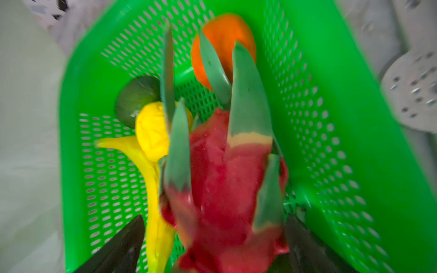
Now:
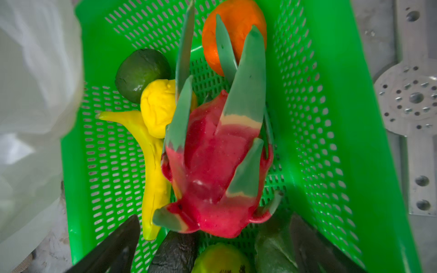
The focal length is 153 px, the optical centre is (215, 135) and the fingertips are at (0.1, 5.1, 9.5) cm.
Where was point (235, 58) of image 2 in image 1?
[224, 73]
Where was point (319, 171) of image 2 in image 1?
[332, 185]
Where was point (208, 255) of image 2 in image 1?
out of view
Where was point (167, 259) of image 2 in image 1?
out of view
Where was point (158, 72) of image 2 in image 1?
[153, 96]
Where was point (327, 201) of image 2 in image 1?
[348, 221]
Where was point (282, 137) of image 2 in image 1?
[286, 148]
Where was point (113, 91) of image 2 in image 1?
[113, 120]
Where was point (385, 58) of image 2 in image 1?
[390, 49]
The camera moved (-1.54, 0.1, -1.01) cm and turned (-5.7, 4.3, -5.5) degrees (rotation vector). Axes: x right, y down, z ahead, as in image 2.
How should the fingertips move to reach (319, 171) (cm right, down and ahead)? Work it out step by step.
In image 1: (332, 185)
Lens distortion: small
With the camera's turn undone = (332, 185) rotated by (5.7, -4.3, 5.5) degrees = (308, 176)
Parallax in x = 308 − 319 = -11 px
Pixels from centre = 308 − 215 = 93 px
Depth = (focal length × move right − pixels from centre × move ahead) / parallax = (153 × (-1.54) − 93 × (-1.01)) / (-11) = (-235.62 − (-93.93)) / (-11) = -141.69 / (-11) = 12.9 cm
Right of the camera ≈ 8.8 cm
Down from the camera ≈ 2.8 cm
Offset = (right, down, depth) − fingertips = (8.8, 2.8, 12.9) − (0.1, 5.1, 9.5) = (8.7, -2.3, 3.4) cm
Between the fingers? no
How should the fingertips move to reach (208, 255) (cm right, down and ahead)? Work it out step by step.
In image 1: out of view, so can't triangulate
Depth by eye ≈ 15.5 cm
Right of the camera ≈ -0.7 cm
Down from the camera ≈ 11.3 cm
Offset = (right, down, depth) − fingertips = (-0.7, 11.3, 15.5) − (0.1, 5.1, 9.5) = (-0.8, 6.2, 6.0) cm
Between the fingers? no
